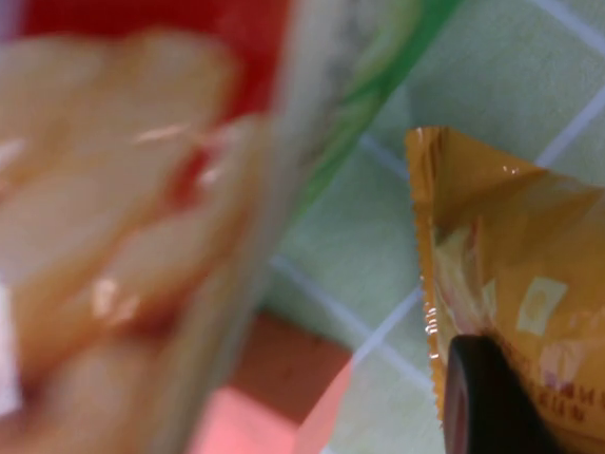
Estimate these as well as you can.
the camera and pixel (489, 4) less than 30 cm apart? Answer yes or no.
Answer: yes
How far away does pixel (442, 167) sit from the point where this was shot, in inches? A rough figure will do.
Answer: ~6 in
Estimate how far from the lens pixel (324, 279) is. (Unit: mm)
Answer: ~183 mm
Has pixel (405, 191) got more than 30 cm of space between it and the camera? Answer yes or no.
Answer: no
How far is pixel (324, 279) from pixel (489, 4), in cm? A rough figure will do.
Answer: ~9 cm
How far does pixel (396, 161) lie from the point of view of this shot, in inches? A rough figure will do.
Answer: ~6 in
